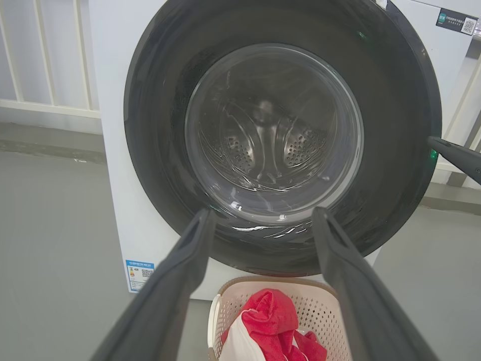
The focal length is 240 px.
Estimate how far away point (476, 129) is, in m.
1.443
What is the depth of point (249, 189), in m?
0.521
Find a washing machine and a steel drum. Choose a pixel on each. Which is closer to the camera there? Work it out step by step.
Washing machine: pixel (138, 240), depth: about 54.9 cm
Steel drum: pixel (267, 146), depth: about 49.0 cm
Compare the depths: 49.0 < 54.9
Closer: steel drum
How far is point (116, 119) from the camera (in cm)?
42.4
